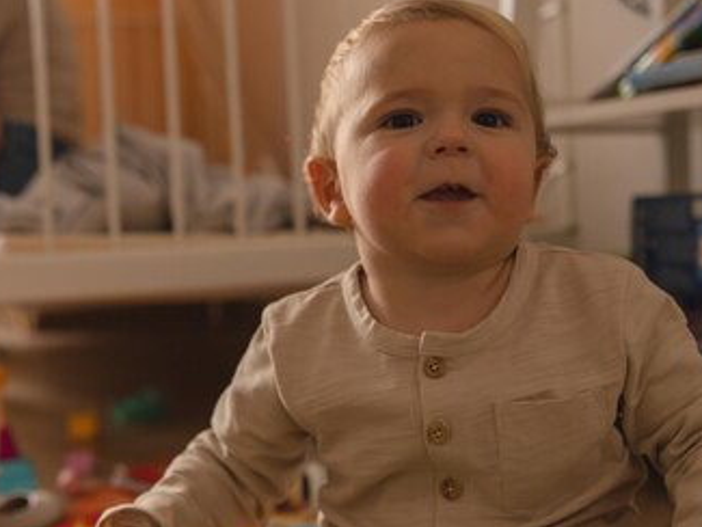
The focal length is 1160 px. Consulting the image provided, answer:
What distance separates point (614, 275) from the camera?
757 mm

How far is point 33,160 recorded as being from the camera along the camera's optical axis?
1.77 metres

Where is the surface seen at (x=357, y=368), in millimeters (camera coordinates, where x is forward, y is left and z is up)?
(759, -4, -68)

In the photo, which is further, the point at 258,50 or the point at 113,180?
the point at 258,50

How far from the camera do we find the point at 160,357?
2551mm

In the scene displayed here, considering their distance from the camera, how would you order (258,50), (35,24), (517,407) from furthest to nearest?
1. (258,50)
2. (35,24)
3. (517,407)

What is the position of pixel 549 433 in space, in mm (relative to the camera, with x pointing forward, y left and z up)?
(730, -122, -105)

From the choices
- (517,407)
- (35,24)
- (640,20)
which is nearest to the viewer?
(517,407)

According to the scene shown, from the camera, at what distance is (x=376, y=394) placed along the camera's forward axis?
2.44ft

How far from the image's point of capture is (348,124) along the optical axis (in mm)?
756

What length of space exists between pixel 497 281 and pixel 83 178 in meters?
0.95

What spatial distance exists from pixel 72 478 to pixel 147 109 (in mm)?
1445

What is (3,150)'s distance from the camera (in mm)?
1770

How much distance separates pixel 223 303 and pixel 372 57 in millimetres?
2310

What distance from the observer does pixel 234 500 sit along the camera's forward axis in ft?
2.60

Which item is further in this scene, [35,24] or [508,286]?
[35,24]

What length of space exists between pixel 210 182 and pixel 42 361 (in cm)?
104

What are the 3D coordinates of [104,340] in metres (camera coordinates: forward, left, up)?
(2.86, 0.62, -0.19)

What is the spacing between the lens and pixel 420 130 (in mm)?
719

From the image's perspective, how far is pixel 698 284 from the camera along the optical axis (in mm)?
1503

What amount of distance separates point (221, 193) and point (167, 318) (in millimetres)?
1453

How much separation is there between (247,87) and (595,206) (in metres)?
0.79

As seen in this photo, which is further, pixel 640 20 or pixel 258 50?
pixel 258 50
